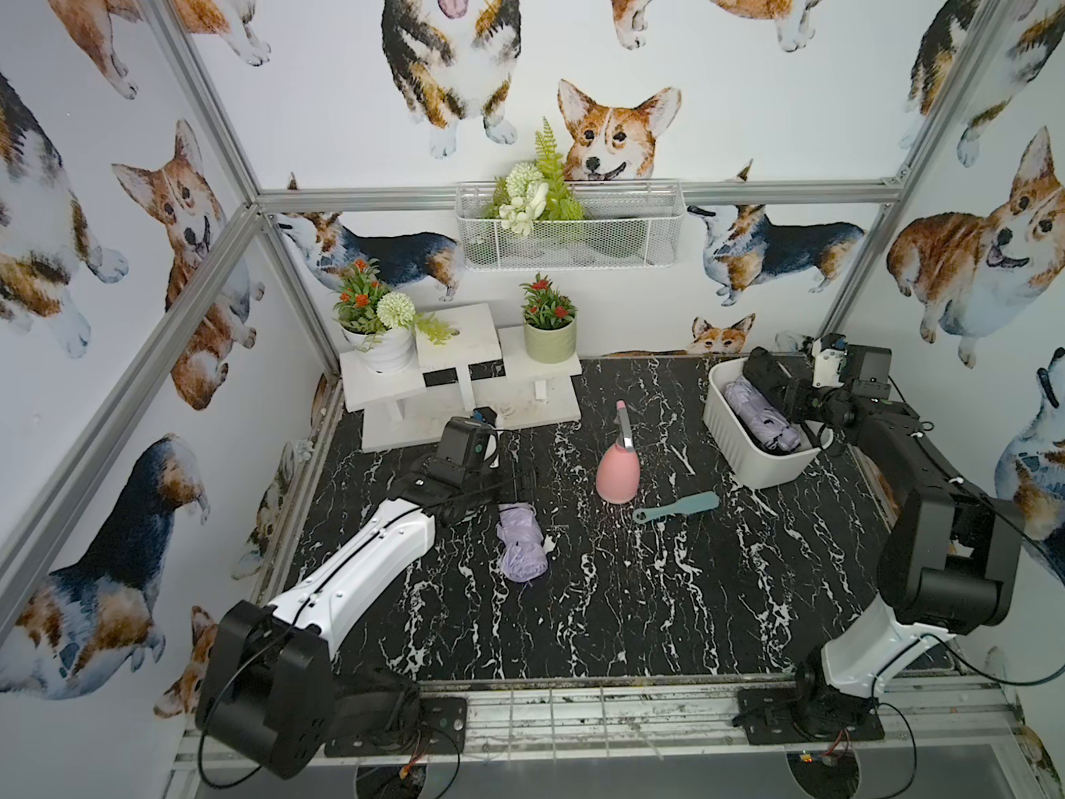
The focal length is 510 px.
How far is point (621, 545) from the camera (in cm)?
93.5
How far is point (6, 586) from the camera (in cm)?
47.7
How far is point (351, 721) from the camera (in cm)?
55.3
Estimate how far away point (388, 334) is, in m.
0.90
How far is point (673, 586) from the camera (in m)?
0.89
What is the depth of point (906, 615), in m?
0.51
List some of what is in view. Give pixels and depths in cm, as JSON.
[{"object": "green pot red flowers", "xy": [549, 319], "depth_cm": 92.7}, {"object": "fern and white flowers", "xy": [529, 194], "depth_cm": 80.7}, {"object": "white pot red flowers", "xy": [380, 321], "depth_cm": 89.7}]
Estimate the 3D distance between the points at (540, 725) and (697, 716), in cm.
23.8
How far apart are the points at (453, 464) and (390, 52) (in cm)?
64.6
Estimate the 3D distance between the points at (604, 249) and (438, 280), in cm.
36.8
